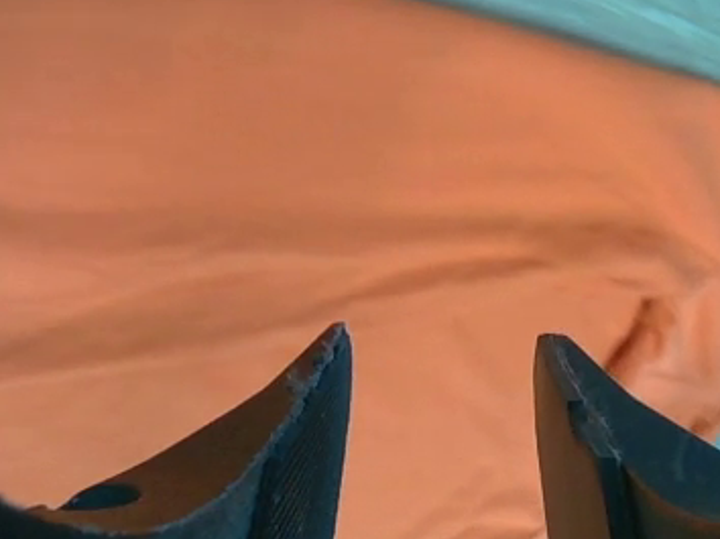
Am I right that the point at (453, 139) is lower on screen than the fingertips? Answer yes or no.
No.
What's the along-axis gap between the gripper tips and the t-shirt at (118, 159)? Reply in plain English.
0.059 meters in the pointing direction.
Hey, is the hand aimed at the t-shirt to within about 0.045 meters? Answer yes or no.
No.
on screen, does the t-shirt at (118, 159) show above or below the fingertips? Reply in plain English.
The t-shirt at (118, 159) appears above the fingertips in the photo.
